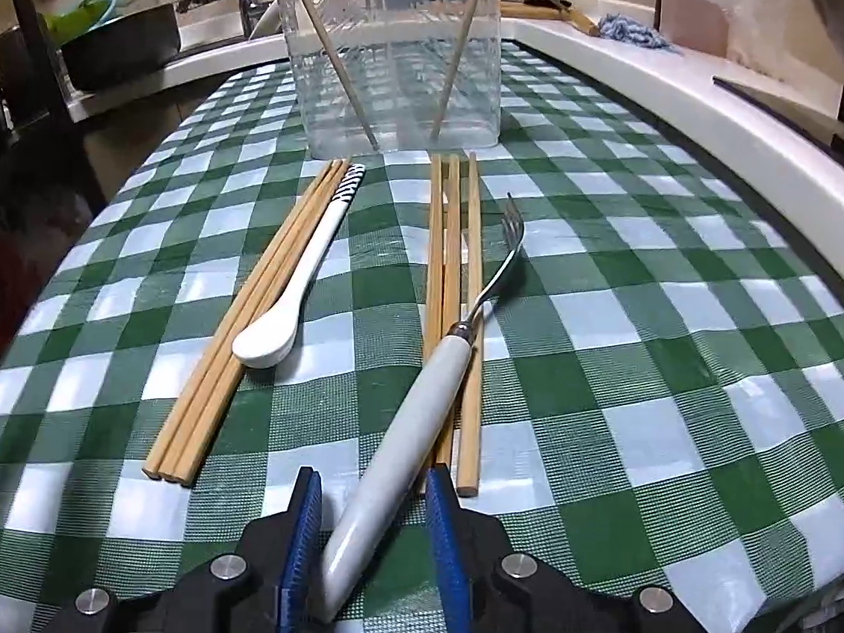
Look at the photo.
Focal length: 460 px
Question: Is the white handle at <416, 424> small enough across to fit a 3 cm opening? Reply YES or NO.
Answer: YES

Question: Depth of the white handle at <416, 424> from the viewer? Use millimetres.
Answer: 132 mm

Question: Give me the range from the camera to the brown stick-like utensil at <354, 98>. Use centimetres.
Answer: 27.4 cm

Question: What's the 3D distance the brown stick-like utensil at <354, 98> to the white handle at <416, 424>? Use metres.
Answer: 0.247 m

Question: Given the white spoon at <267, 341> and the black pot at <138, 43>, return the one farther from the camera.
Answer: the black pot

